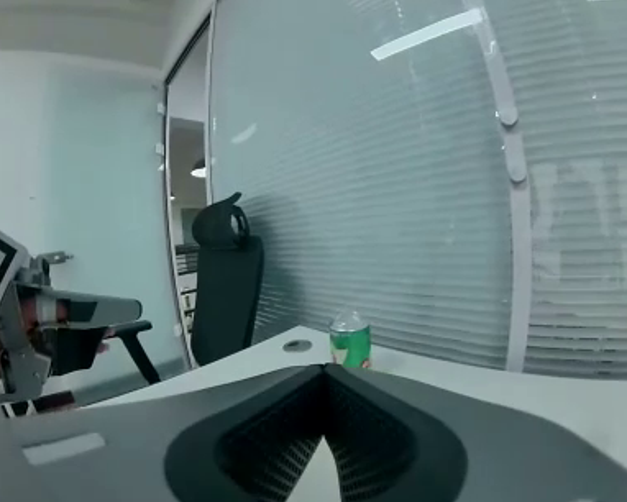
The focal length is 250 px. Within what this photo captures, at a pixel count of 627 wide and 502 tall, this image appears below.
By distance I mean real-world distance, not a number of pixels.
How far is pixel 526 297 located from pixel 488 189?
0.200 m

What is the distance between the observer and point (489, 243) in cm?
38.1

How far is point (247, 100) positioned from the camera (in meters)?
0.836

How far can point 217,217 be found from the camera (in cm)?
76.3

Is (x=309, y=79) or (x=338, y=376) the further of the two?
(x=309, y=79)

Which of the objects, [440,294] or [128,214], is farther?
[128,214]

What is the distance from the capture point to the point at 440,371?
37.0 centimetres

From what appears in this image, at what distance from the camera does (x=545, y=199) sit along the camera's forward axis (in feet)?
0.994

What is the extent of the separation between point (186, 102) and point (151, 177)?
76.8 cm

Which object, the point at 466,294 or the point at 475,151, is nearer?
the point at 475,151

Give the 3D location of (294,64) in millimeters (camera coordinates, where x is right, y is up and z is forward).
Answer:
(-64, 569, 651)

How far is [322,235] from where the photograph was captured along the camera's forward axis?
661mm

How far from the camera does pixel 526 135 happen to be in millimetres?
306

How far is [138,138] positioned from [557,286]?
2348mm

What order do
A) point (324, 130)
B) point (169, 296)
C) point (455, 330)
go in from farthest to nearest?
1. point (169, 296)
2. point (324, 130)
3. point (455, 330)

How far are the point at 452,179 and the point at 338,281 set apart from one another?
14.41 inches

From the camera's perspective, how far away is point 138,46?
4.959ft

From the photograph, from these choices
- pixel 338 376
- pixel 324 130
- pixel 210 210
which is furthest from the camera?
pixel 210 210

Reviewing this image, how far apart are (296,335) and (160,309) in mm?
1620

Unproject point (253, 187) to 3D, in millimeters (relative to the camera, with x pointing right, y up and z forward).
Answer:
(-214, 224, 856)

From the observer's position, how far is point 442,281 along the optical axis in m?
0.452

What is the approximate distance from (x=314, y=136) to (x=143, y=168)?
5.450 ft

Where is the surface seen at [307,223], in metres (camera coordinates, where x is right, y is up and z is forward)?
(-0.017, 0.076, 0.694)
